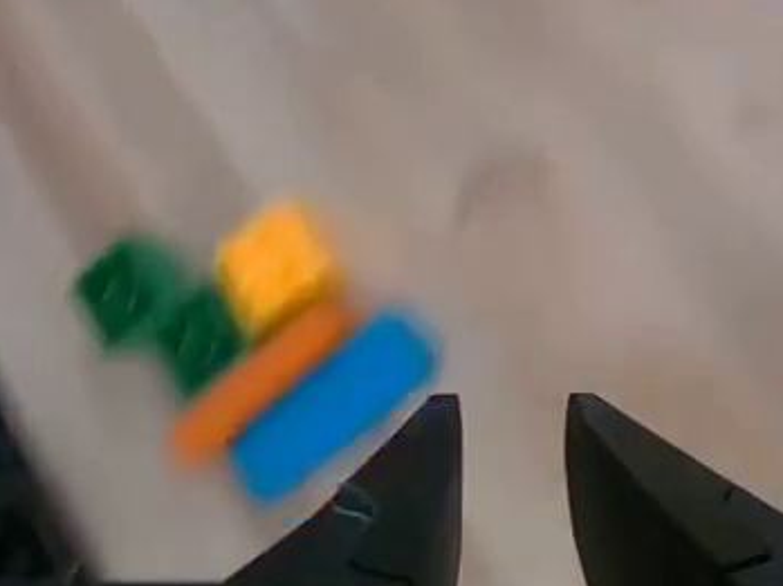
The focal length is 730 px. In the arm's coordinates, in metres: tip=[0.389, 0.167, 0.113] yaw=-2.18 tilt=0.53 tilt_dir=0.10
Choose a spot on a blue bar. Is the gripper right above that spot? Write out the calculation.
Blue bar: at (326, 407)
Spot straight below the gripper: (634, 382)
Error right in the picture ≈ -0.094 m
Error up in the picture ≈ -0.009 m
Picture right, in the arm's axes = (cos(yaw), sin(yaw)) = (cos(-2.18), sin(-2.18)) = (-0.572, -0.820)
Picture up, in the arm's axes = (-sin(yaw), cos(yaw)) = (0.820, -0.572)
Move = error right * picture right + error up * picture up = -0.094 * (-0.572, -0.820) + (-0.009) * (0.820, -0.572) = (0.046, 0.082) m
Goal = tip + move = (0.389, 0.167) + (0.046, 0.082) = (0.435, 0.249) m
Distance to move = sqrt(0.046^2 + 0.082^2) = 0.094 m
Lined up (within 0.02 m)? 0.094 >= 0.02, so no
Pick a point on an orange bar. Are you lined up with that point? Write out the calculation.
Orange bar: at (259, 385)
Spot straight below the gripper: (634, 382)
Error right in the picture ≈ -0.114 m
Error up in the picture ≈ -0.003 m
Picture right, in the arm's axes = (cos(yaw), sin(yaw)) = (cos(-2.18), sin(-2.18)) = (-0.572, -0.820)
Picture up, in the arm's axes = (-sin(yaw), cos(yaw)) = (0.820, -0.572)
Move = error right * picture right + error up * picture up = -0.114 * (-0.572, -0.820) + (-0.003) * (0.820, -0.572) = (0.063, 0.095) m
Goal = tip + move = (0.389, 0.167) + (0.063, 0.095) = (0.452, 0.262) m
Distance to move = sqrt(0.063^2 + 0.095^2) = 0.114 m
Lined up (within 0.02 m)? 0.114 >= 0.02, so no
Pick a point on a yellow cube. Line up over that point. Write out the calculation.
Yellow cube: at (279, 263)
Spot straight below the gripper: (634, 382)
Error right in the picture ≈ -0.108 m
Error up in the picture ≈ 0.037 m
Picture right, in the arm's axes = (cos(yaw), sin(yaw)) = (cos(-2.18), sin(-2.18)) = (-0.572, -0.820)
Picture up, in the arm's axes = (-sin(yaw), cos(yaw)) = (0.820, -0.572)
Move = error right * picture right + error up * picture up = -0.108 * (-0.572, -0.820) + 0.037 * (0.820, -0.572) = (0.092, 0.067) m
Goal = tip + move = (0.389, 0.167) + (0.092, 0.067) = (0.481, 0.234) m
Distance to move = sqrt(0.092^2 + 0.067^2) = 0.114 m
Lined up to begin with (within 0.02 m)? 0.114 >= 0.02, so no
